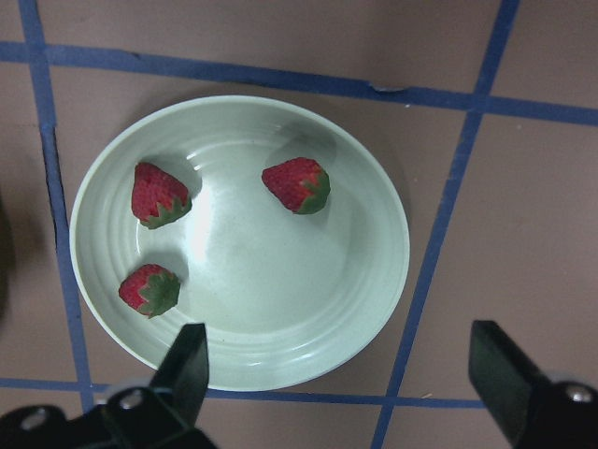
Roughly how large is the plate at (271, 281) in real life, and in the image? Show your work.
Actual size ≈ 19.2 cm
Edge pixels: (70, 243), (408, 243)
Size in pixels = 408 - 70 = 338 px
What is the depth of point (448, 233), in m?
0.28
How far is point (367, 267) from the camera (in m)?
0.28
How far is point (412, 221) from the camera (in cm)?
27.9
